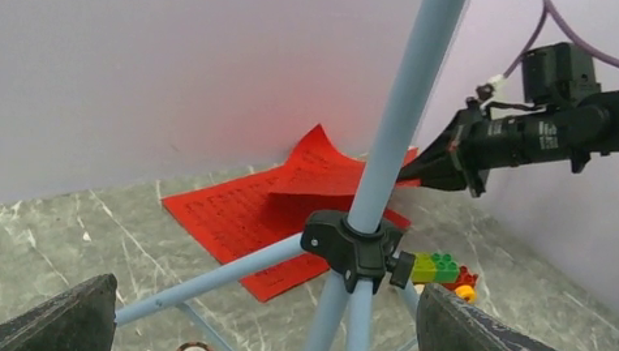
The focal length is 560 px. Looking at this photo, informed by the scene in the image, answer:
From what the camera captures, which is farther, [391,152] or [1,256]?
[1,256]

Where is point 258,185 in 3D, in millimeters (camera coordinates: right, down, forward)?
(-75, 16, 822)

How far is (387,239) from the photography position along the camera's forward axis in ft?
1.112

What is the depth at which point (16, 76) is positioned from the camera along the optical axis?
0.604 metres

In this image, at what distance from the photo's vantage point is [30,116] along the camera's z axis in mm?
634

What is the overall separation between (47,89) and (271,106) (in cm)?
31.4

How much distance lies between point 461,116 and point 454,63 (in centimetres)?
33.2

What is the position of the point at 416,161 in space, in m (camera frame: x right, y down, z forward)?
(0.129, -0.016, 0.695)

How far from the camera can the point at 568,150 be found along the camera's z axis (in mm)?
592

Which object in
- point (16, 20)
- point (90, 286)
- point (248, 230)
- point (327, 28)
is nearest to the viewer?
point (90, 286)

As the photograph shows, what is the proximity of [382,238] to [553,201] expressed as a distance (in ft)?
2.047

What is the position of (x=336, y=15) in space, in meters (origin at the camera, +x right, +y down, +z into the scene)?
(0.038, -0.224, 0.817)

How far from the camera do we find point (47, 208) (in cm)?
67.0

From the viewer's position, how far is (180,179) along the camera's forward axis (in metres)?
0.789

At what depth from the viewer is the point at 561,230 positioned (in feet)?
2.833

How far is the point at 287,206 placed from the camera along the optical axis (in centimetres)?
79.3

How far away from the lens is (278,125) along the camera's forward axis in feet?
2.826

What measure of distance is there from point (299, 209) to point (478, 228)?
286 mm

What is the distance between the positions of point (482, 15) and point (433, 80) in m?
0.705

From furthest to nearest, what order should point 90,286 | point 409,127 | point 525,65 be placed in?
point 525,65 → point 409,127 → point 90,286

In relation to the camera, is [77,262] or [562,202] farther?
[562,202]

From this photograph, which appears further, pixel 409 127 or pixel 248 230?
pixel 248 230

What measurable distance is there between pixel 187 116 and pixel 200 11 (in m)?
0.140
